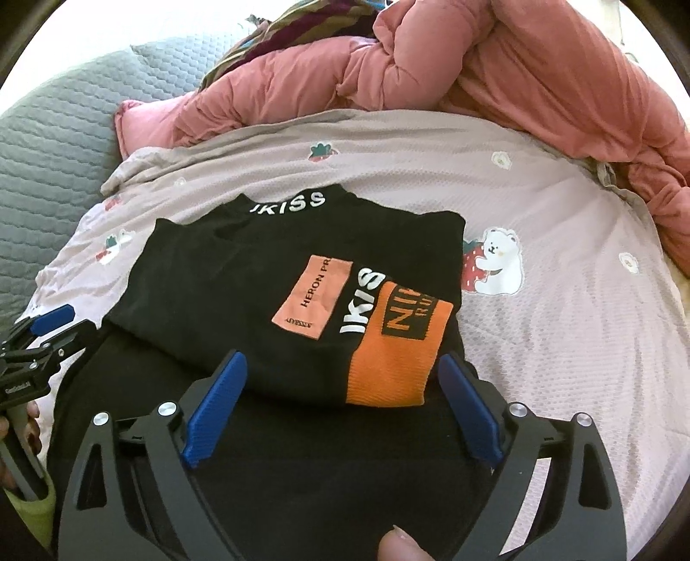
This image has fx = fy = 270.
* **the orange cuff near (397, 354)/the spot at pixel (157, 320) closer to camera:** orange cuff near (397, 354)
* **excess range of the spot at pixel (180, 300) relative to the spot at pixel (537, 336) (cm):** 4.1
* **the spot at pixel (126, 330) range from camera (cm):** 19.2
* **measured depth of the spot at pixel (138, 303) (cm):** 21.0
